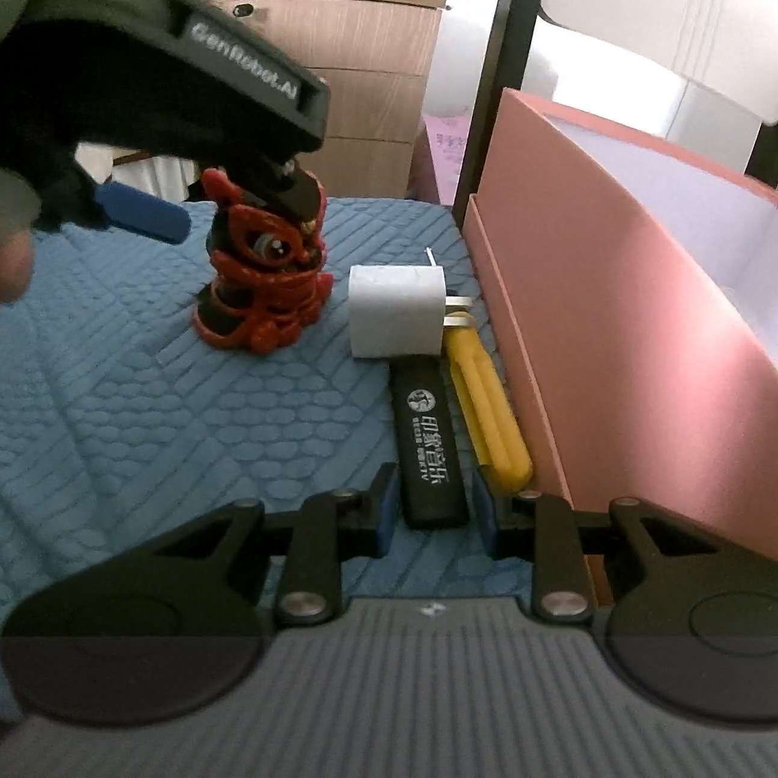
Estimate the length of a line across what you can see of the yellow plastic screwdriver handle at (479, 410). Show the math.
Real size ~ 2.0 cm
Endpoints: (464, 416), (507, 401)
Apparent size = sqrt((507 - 464)**2 + (416 - 401)**2) = 46 px
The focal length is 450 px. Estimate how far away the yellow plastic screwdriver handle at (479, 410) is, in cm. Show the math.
Depth = focal length * real size / apparent size = 450 * 2.0 / 46 = 19.6 cm
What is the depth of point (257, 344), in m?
0.20
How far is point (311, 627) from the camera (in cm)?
5.2
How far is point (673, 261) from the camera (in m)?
0.11
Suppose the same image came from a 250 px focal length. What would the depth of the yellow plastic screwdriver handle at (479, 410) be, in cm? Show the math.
Depth = focal length * real size / apparent size = 250 * 2.0 / 46 = 10.9 cm
